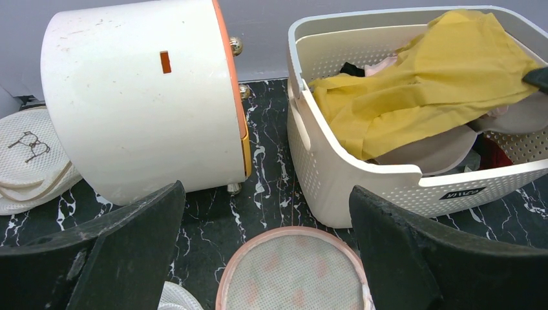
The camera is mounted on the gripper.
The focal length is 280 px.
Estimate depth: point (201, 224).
0.42 m

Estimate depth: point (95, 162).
0.26 m

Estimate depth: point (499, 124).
0.36 m

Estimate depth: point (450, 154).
0.34 m

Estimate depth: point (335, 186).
0.31 m

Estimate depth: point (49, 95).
0.24 m

